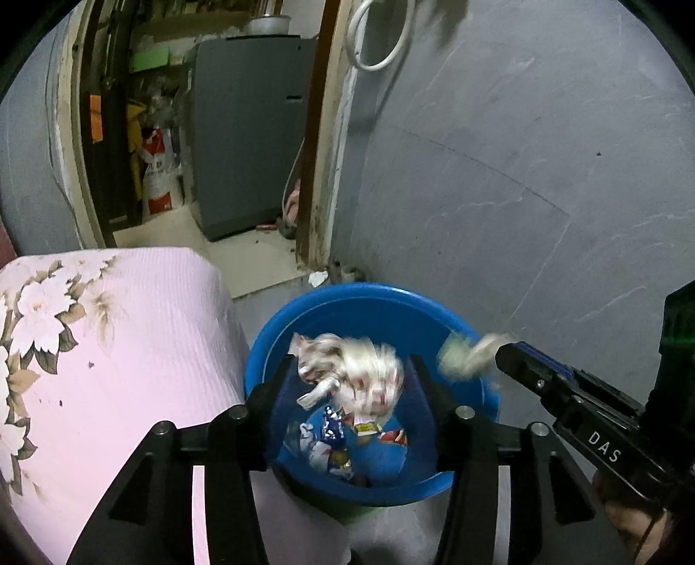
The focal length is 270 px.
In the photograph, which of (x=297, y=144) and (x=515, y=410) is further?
(x=297, y=144)

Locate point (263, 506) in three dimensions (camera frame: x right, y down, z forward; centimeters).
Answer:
(-5.4, 13.6, 12.3)

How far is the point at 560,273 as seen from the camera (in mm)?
406

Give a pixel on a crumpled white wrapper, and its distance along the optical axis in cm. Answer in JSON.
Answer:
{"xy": [361, 376], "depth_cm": 11.2}

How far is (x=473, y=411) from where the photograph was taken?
74 millimetres

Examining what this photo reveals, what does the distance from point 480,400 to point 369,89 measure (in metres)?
0.785

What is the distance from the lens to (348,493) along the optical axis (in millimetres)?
166

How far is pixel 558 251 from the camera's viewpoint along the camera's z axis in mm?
399

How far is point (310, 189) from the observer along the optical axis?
2.703 ft

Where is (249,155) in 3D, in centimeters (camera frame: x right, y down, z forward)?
(-38.9, -53.8, 89.8)

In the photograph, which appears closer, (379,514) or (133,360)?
(133,360)

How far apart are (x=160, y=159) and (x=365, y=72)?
3.779 feet

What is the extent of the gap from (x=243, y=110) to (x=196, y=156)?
0.242m

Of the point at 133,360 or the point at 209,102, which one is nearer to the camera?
the point at 133,360

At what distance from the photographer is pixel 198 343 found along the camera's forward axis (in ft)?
0.608

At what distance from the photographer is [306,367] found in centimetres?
11.5

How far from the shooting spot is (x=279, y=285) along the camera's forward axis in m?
0.940

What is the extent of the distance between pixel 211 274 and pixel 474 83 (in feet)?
2.052
